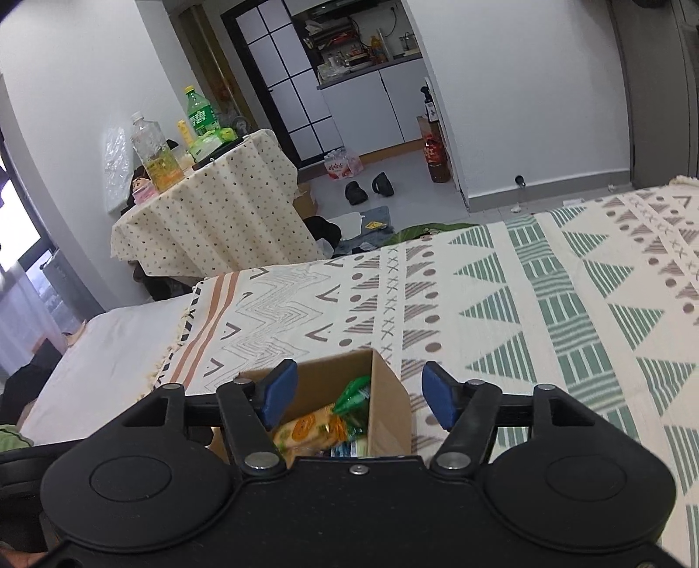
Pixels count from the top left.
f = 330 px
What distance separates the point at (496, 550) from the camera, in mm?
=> Close to 33 millimeters.
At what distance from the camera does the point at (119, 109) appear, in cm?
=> Close to 120.1 centimeters.
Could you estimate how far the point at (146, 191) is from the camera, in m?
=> I'd estimate 0.834 meters.
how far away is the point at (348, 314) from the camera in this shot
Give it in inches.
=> It's roughly 19.2 inches from the lens.
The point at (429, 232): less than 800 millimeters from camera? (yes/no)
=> No.
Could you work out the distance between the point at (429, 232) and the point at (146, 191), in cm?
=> approx 116.2 centimeters
